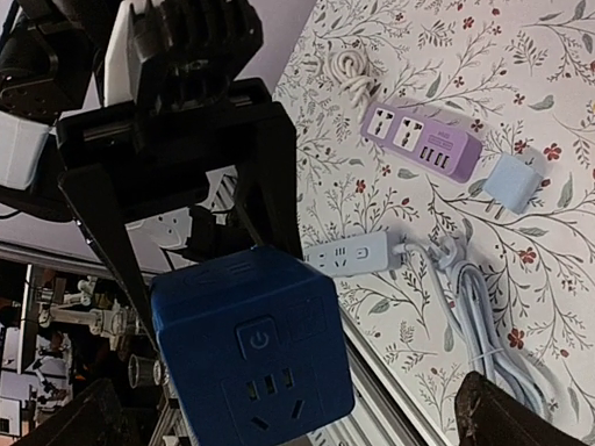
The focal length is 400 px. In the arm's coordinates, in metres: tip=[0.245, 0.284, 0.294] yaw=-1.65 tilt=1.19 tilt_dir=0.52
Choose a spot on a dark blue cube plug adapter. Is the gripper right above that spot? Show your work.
Dark blue cube plug adapter: at (249, 326)
Going straight down, the gripper lands at: (581, 347)
Error right in the image: about -0.018 m
Error up in the image: about 0.023 m
Image right, in the arm's axes = (cos(yaw), sin(yaw)) = (cos(-1.65), sin(-1.65)) = (-0.079, -0.997)
Image up, in the arm's axes = (-sin(yaw), cos(yaw)) = (0.997, -0.079)
Move = error right * image right + error up * image up = -0.018 * (-0.079, -0.997) + 0.023 * (0.997, -0.079) = (0.024, 0.016) m
New position = tip + move = (0.245, 0.284) + (0.024, 0.016) = (0.269, 0.300) m
Distance to move = sqrt(0.024^2 + 0.016^2) = 0.029 m
Lined up (within 0.02 m)? 0.029 >= 0.02, so no
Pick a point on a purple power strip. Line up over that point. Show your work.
Purple power strip: at (435, 144)
Going straight down, the gripper lands at: (581, 347)
Error right in the image: about -0.089 m
Error up in the image: about 0.221 m
Image right, in the arm's axes = (cos(yaw), sin(yaw)) = (cos(-1.65), sin(-1.65)) = (-0.079, -0.997)
Image up, in the arm's axes = (-sin(yaw), cos(yaw)) = (0.997, -0.079)
Move = error right * image right + error up * image up = -0.089 * (-0.079, -0.997) + 0.221 * (0.997, -0.079) = (0.227, 0.071) m
New position = tip + move = (0.245, 0.284) + (0.227, 0.071) = (0.472, 0.355) m
Distance to move = sqrt(0.227^2 + 0.071^2) = 0.238 m
Lined up to begin with (within 0.02 m)? 0.238 >= 0.02, so no
